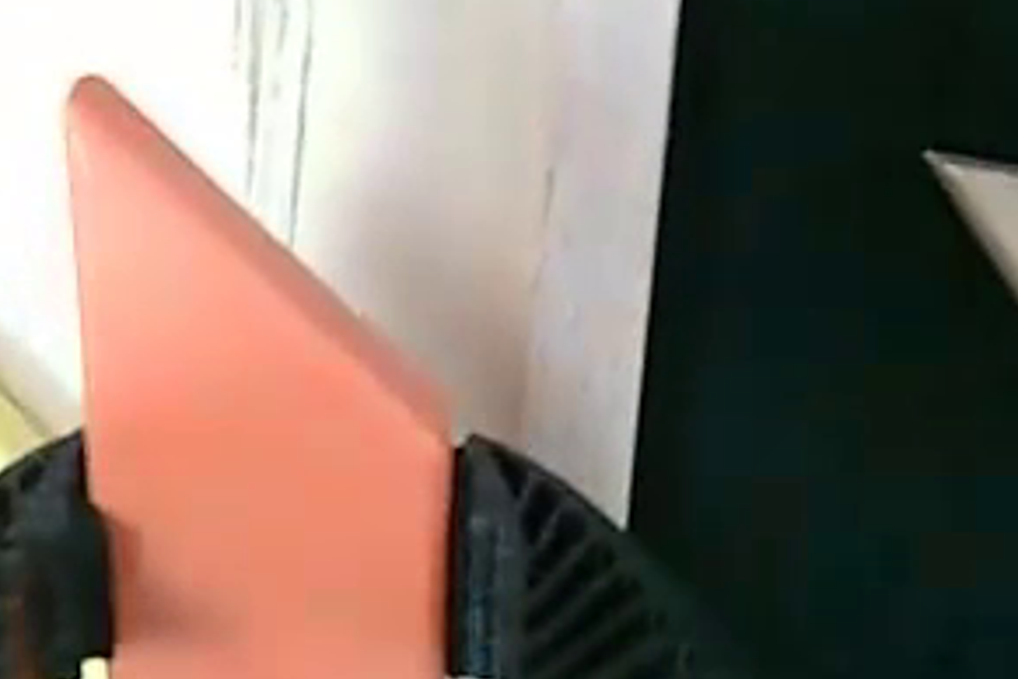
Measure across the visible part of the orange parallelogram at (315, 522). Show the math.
True size ≈ 2.6 cm
Opposite edges: (107, 535), (450, 515)
Size in pixels = √((450 - 107)² + (535 - 515)²) = 344 px
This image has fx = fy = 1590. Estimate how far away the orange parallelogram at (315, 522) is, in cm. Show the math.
Depth = focal length · true size / size in pixels = 1590 · 2.6 / 344 = 12.0 cm
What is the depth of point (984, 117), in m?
0.130
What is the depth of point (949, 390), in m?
0.138
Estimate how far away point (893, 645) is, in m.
0.147
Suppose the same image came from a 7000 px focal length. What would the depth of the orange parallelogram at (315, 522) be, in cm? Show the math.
Depth = focal length · true size / size in pixels = 7000 · 2.6 / 344 = 52.9 cm
